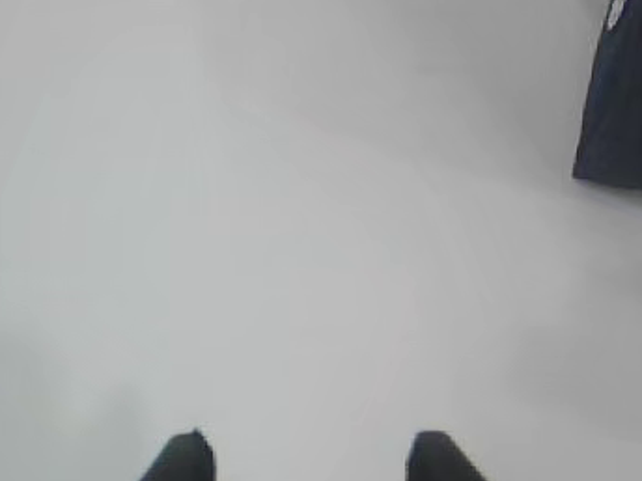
How far back from the lens is the surface at (251, 241)? Answer: about 0.445 m
How far back from the lens is the surface at (532, 68)? Answer: about 0.497 m
How far back from the lens is the surface at (374, 452)? Answer: about 0.373 m
How far back from the lens is the surface at (538, 23)? Answer: about 0.517 m
